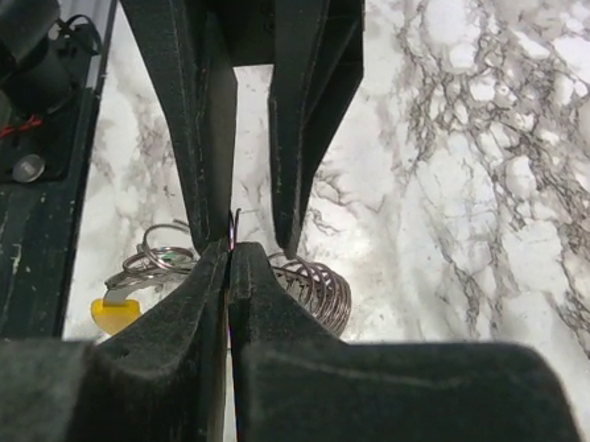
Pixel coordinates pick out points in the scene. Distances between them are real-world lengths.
How far does point <549, 89> sit from point <537, 136>?
I get 5.4 centimetres.
How far does point <160, 56> sit from point <41, 300>?
I get 33.9 centimetres.
How far does point <458, 198> sit from point <379, 260>?
I get 8.3 centimetres.
Does point <458, 198> sit beyond the 82 centimetres mark from the camera?
Nope.
How far from the camera would you say point <537, 136> is?
I'd say 44.0 centimetres.
Which one is closer up, point <160, 56> or point <379, 260>?
Point <160, 56> is nearer.
Estimate the distance from the camera to point <549, 89>.
It's about 46.1 centimetres away.
the depth at point <86, 285>?
It's roughly 40.9 centimetres from the lens.
